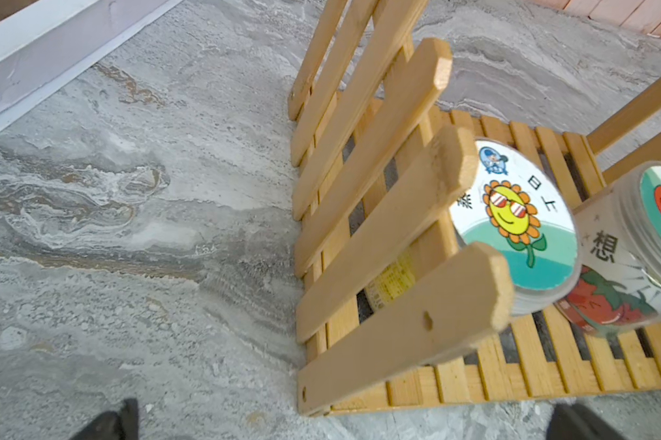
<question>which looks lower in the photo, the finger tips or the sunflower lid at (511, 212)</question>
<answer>The finger tips</answer>
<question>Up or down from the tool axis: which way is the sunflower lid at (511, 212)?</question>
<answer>Down</answer>
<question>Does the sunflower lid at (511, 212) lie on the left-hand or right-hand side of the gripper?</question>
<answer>Right</answer>
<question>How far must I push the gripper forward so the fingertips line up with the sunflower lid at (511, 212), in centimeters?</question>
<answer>Approximately 11.4 centimeters</answer>
